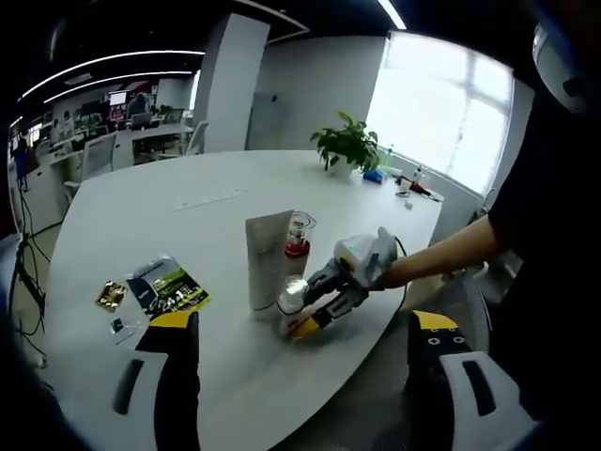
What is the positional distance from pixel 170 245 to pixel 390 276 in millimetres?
452

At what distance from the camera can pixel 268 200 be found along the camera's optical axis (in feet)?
2.15

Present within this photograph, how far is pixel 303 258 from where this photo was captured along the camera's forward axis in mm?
271

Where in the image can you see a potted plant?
(347,146)

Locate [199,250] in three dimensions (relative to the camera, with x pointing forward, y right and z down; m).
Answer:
(0.388, -0.228, 0.055)

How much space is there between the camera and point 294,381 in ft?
0.70

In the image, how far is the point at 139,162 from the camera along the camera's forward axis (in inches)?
102.69

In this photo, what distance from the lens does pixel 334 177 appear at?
1.08m

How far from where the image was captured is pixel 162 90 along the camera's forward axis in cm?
378.2

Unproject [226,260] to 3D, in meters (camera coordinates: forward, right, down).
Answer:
(0.386, -0.161, 0.074)

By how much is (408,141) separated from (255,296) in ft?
8.25

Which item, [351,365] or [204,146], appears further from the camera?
[204,146]

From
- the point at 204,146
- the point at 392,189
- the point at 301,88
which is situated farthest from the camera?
the point at 301,88

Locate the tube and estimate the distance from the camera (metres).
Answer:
(268, 258), 0.230 metres

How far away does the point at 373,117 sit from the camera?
2.24 metres

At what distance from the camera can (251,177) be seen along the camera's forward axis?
32.22 inches

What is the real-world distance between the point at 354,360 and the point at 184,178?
81.2 centimetres

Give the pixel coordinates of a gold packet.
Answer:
[110,296]

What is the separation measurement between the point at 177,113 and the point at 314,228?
3805 mm

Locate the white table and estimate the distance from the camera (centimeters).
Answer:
(188, 197), 56.5 centimeters

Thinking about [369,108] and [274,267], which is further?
[369,108]
